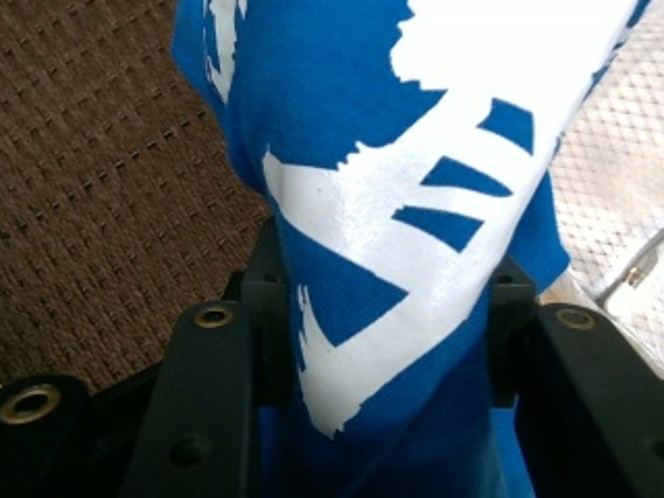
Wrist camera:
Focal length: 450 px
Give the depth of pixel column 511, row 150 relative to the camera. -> 6.3 cm.
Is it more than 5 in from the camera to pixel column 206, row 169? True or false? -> True.
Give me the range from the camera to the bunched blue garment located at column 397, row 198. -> Close to 6.5 cm.
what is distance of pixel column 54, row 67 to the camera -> Pixel column 54, row 67 sits about 28.6 cm away.
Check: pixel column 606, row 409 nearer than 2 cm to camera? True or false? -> False.
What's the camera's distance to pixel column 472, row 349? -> About 7.5 cm from the camera.
